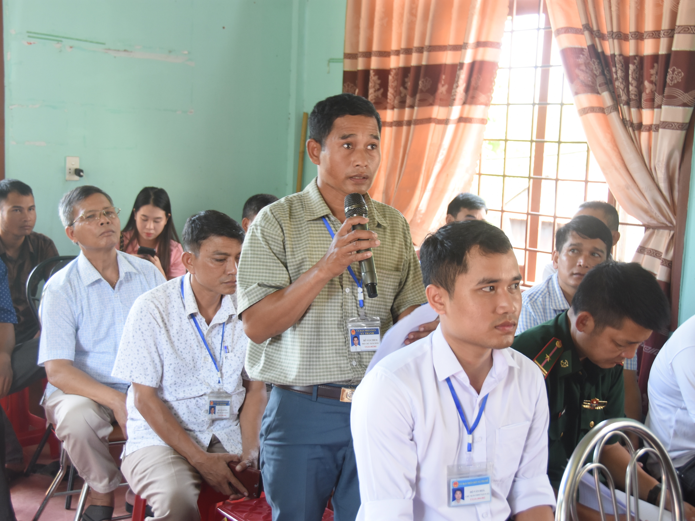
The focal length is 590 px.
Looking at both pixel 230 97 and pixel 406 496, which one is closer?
pixel 406 496

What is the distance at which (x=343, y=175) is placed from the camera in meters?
1.70

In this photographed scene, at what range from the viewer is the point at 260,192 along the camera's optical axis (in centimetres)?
509

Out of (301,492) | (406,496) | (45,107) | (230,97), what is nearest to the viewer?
(406,496)

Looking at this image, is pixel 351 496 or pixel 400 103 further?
pixel 400 103

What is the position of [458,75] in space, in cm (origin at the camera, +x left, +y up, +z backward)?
(-75, 126, -402)

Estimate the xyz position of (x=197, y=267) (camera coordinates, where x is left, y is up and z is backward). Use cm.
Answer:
(58, -3, -229)

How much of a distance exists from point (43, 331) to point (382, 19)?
10.4 ft

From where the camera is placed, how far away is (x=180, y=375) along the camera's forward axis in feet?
7.19

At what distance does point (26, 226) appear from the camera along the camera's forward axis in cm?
368

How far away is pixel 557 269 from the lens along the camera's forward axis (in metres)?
2.95

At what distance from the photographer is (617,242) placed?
3607 millimetres

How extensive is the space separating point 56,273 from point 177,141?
6.72 ft

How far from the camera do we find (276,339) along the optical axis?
167cm

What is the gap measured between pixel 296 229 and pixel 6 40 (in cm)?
319

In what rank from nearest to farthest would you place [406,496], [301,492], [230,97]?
[406,496] → [301,492] → [230,97]

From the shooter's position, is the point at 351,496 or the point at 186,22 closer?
the point at 351,496

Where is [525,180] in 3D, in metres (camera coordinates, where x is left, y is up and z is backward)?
(-1.26, 0.56, -4.17)

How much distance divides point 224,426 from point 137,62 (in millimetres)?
3138

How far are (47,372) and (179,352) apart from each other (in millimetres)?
785

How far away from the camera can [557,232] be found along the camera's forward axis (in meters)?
2.82

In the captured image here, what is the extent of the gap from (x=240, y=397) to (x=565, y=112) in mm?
2917

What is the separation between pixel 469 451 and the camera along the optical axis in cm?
137
